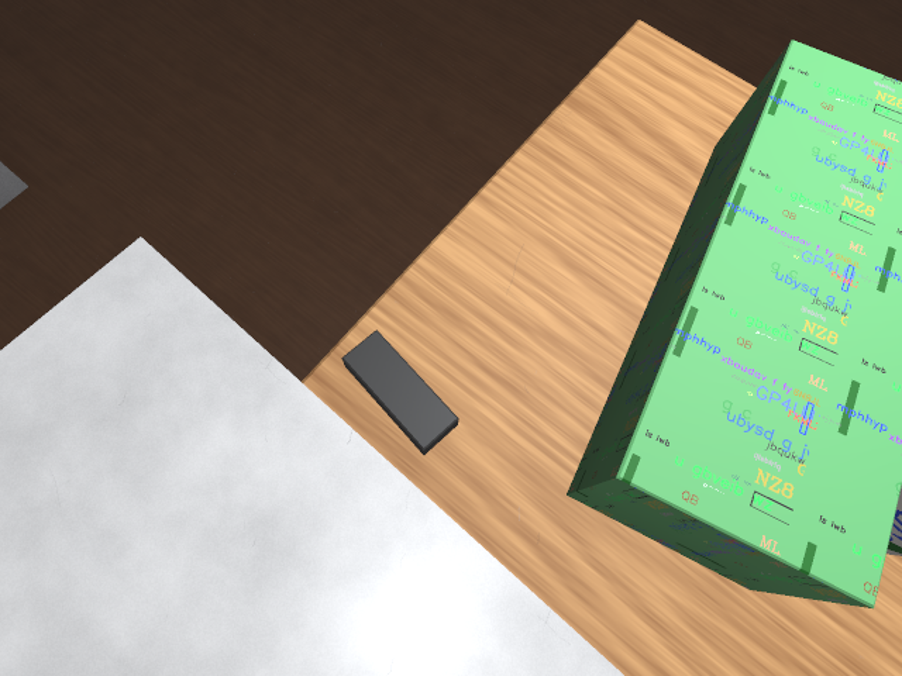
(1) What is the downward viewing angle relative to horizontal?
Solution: Around 70°
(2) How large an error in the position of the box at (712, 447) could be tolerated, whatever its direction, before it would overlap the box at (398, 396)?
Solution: Around 2.3 inches
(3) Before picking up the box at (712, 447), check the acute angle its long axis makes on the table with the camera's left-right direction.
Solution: Around 63°
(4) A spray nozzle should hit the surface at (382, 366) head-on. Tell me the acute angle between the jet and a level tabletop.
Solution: Around 90°
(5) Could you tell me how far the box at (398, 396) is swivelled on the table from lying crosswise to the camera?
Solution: Around 48°
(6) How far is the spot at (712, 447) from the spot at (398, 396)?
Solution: Around 5.0 inches
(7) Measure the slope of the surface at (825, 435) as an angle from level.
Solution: Around 0°
